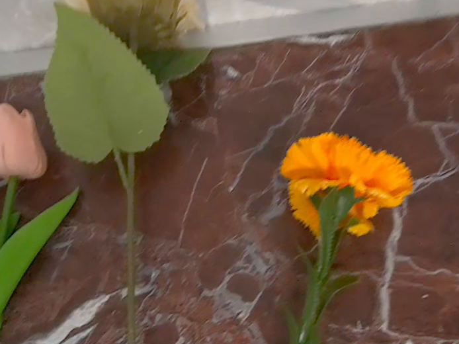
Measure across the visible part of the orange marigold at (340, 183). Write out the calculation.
True span ≈ 7.0 cm
Edge pixels: (289, 186), (412, 181)
Apparent span = √((412 - 289)² + (186 - 181)²) = 123 px
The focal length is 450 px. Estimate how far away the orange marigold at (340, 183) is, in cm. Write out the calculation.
Distance = focal length · true span / apparent span = 450 · 7.0 / 123 = 25.6 cm
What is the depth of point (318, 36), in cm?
35.4
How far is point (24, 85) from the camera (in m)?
0.33
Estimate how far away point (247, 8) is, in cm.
37.1
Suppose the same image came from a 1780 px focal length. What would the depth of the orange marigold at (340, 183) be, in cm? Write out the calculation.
Distance = focal length · true span / apparent span = 1780 · 7.0 / 123 = 101.3 cm
